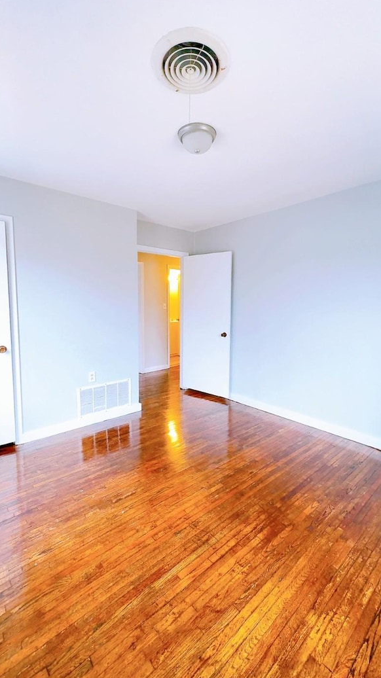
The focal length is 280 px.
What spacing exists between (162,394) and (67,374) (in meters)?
1.59

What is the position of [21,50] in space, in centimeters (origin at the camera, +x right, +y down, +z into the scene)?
(-73, -124, 118)

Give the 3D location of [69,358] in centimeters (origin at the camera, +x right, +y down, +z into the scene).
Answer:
(-125, 19, 297)

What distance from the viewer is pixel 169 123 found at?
165cm

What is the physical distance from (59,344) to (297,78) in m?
2.75

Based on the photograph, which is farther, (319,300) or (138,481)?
(319,300)

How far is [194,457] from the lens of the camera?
254 cm

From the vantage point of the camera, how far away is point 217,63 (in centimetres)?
122

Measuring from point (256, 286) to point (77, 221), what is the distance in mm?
2152

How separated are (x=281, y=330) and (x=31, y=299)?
264cm

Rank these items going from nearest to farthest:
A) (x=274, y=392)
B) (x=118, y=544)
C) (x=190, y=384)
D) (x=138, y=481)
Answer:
(x=118, y=544) < (x=138, y=481) < (x=274, y=392) < (x=190, y=384)

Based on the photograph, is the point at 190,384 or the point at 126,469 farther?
the point at 190,384

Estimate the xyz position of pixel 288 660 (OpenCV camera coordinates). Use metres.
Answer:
(0.37, 1.21, 1.12)

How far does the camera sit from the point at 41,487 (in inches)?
84.0

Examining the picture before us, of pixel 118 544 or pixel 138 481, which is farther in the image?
pixel 138 481

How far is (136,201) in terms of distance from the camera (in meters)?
3.00

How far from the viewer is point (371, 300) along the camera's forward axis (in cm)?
257

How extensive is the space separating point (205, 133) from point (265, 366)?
102 inches

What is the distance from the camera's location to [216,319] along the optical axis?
3.95 m

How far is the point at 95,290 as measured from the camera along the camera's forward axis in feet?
10.1

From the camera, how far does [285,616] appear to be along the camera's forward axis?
1.27 metres

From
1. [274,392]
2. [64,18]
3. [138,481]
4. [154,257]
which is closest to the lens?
[64,18]

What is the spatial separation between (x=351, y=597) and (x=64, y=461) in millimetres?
2128
